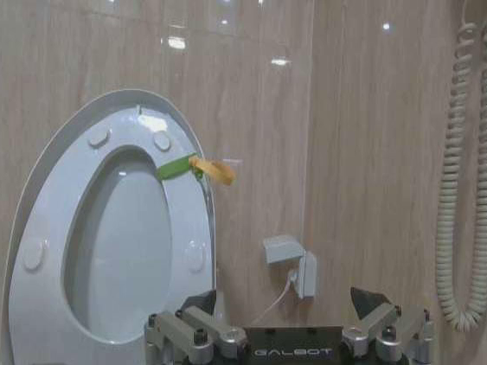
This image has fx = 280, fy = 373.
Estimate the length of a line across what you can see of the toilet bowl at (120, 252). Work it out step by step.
Physical size ≈ 38.0 cm
Edges: (9, 252), (213, 252)
Size in pixels = 213 − 9 = 204 px
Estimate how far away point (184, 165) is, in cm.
60.6
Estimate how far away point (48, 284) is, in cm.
51.4
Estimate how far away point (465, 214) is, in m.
0.32
